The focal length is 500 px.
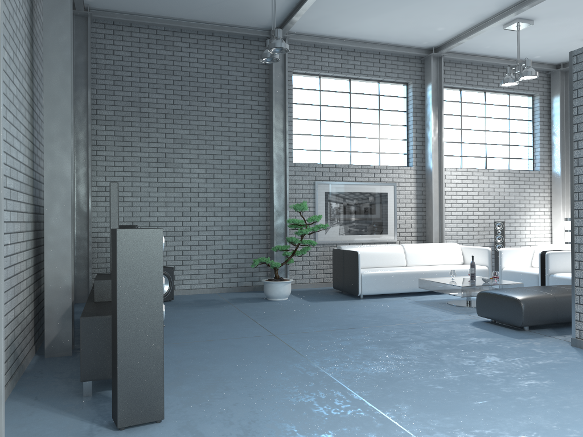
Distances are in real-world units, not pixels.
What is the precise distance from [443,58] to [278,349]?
21.4ft

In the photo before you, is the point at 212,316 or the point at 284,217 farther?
the point at 284,217

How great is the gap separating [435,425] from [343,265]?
468cm

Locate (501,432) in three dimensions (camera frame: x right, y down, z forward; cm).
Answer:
(106, 108, 255)

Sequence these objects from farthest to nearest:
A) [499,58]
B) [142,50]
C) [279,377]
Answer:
[499,58] > [142,50] > [279,377]

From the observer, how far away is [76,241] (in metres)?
6.79

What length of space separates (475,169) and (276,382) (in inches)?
276

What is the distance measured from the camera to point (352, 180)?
8368 mm

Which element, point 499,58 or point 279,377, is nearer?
point 279,377

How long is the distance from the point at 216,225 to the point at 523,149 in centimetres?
620

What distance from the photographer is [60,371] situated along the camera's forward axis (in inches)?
144

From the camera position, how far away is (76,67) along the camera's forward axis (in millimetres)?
6805

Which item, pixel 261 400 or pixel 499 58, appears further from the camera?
pixel 499 58

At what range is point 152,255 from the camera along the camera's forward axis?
269 cm

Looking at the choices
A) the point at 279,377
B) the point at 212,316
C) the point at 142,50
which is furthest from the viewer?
the point at 142,50

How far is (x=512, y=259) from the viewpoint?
24.3 ft

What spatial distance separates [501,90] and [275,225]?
520 cm

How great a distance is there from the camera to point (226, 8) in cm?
691

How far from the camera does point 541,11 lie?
7.10 m

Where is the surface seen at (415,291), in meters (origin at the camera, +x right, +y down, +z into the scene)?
(1.77, 1.04, 7.17)

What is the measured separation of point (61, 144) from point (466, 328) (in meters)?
4.08

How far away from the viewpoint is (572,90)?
4.27 metres

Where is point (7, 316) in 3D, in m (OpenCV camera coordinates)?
(-1.78, 0.61, 3.17)
